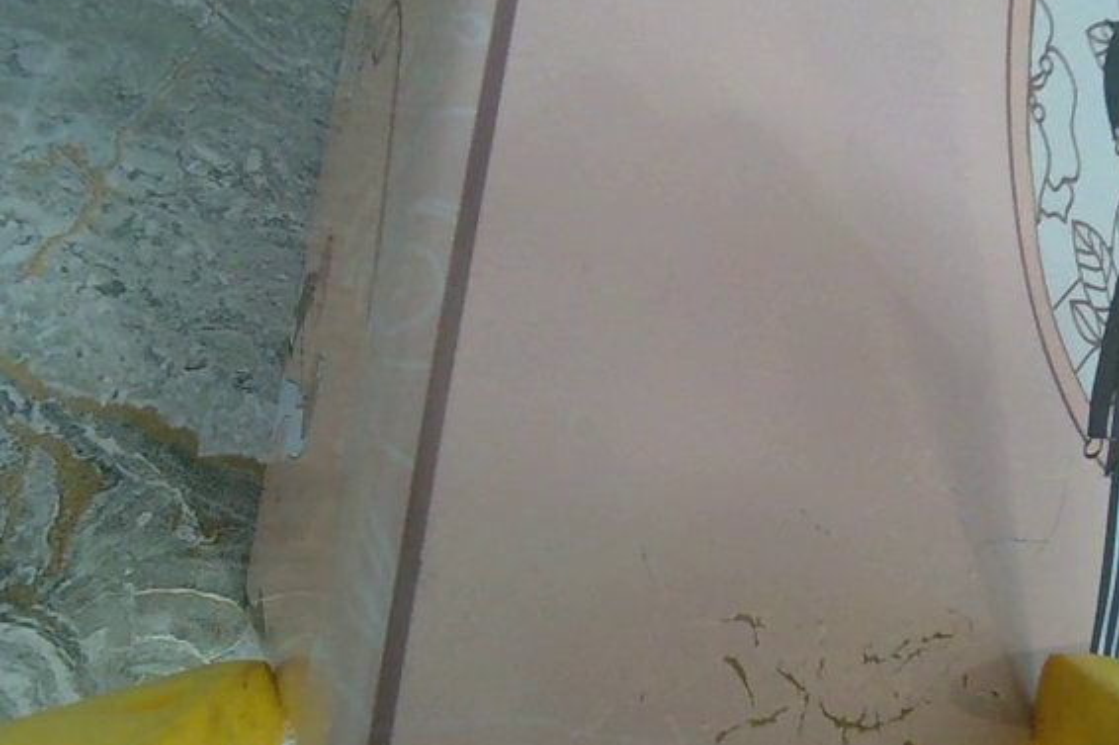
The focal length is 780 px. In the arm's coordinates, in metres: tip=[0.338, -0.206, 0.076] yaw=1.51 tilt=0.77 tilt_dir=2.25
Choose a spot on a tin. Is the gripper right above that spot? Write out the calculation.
Tin: at (712, 431)
Going straight down, the gripper lands at: (644, 698)
Offset right in the image ~ -0.006 m (measured parallel to the ground, though from here the point appears right of the landing spot)
Offset up in the image ~ 0.032 m
Image right, in the arm's axes = (cos(yaw), sin(yaw)) = (cos(1.51), sin(1.51)) = (0.061, 0.998)
Image up, in the arm's axes = (-sin(yaw), cos(yaw)) = (-0.998, 0.061)
Move = offset right * image right + offset up * image up = -0.006 * (0.061, 0.998) + 0.032 * (-0.998, 0.061) = (-0.032, -0.004) m
New position = tip + move = (0.338, -0.206) + (-0.032, -0.004) = (0.306, -0.210) m
Distance to move = sqrt((-0.032)**2 + (-0.004)**2) = 0.032 m
Lined up (within 0.02 m)? 0.032 >= 0.02, so no
